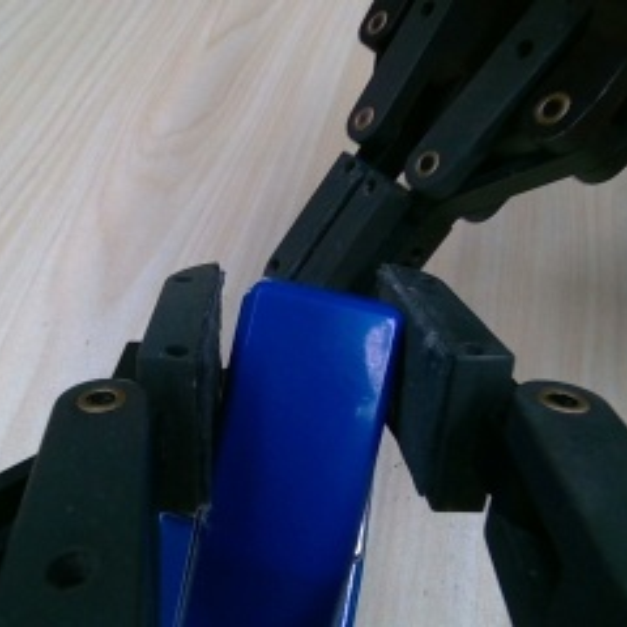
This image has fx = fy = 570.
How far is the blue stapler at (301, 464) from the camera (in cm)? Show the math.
Actual size ~ 2.2 cm
Edge pixels: (217, 449), (369, 476)
Apparent size = sqrt((369 - 217)**2 + (476 - 449)**2) = 154 px
Distance = focal length * actual size / apparent size = 570 * 2.2 / 154 = 8.1 cm
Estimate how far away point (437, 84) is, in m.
0.12
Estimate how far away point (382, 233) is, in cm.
11.5
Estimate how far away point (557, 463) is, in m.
0.06
